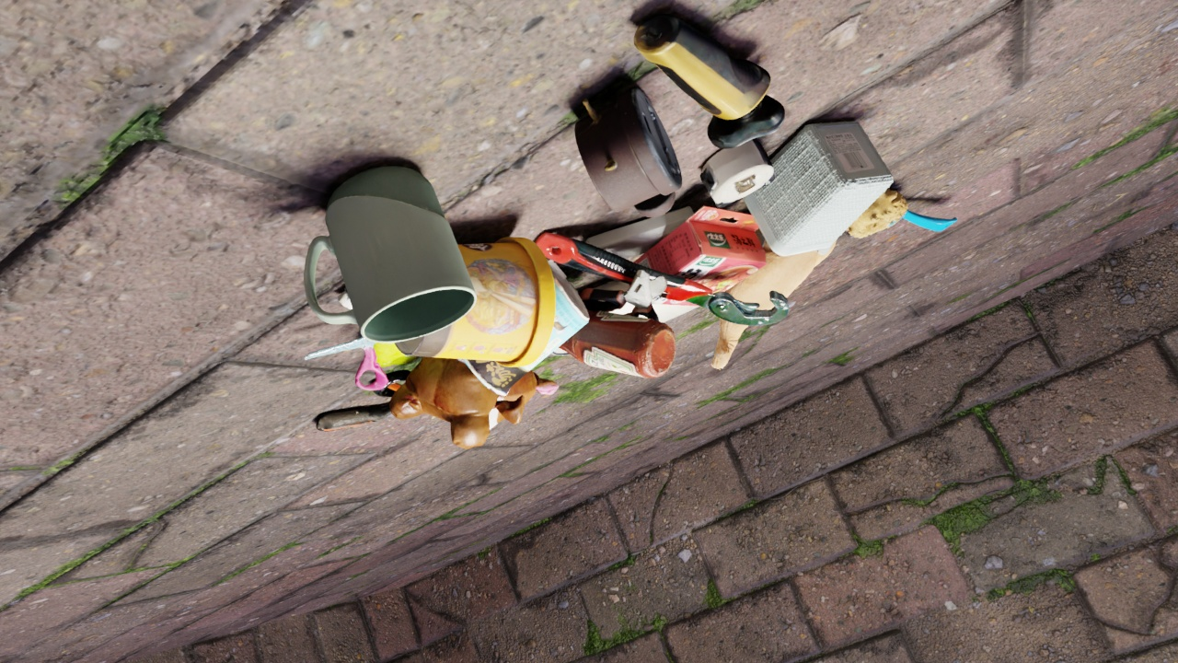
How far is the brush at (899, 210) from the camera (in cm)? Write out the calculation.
Edges: (848, 229), (956, 220)
True span across the line of sight ≈ 14.8 cm
Span in pixels = sqrt((956 - 848)^2 + (229 - 220)^2) = 108 px
Focal length ≈ 840 px
Distance from the camera = focal length * true span / span in pixels = 840 * 14.8 / 108 = 115.1 cm
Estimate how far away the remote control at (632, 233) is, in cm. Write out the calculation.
Edges: (588, 243), (692, 209)
True span across the line of sight ≈ 11.4 cm
Span in pixels = sqrt((692 - 588)^2 + (243 - 209)^2) = 109 px
Distance from the camera = focal length * true span / span in pixels = 840 * 11.4 / 109 = 87.9 cm
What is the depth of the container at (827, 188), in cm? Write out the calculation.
Edges: (867, 135), (765, 239)
True span across the line of sight ≈ 14.6 cm
Span in pixels = sqrt((867 - 765)^2 + (239 - 135)^2) = 146 px
Distance from the camera = focal length * true span / span in pixels = 840 * 14.6 / 146 = 84.0 cm
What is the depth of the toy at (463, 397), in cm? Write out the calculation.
Edges: (410, 373), (550, 394)
True span across the line of sight ≈ 16.4 cm
Span in pixels = sqrt((550 - 410)^2 + (394 - 373)^2) = 142 px
Distance from the camera = focal length * true span / span in pixels = 840 * 16.4 / 142 = 97.0 cm
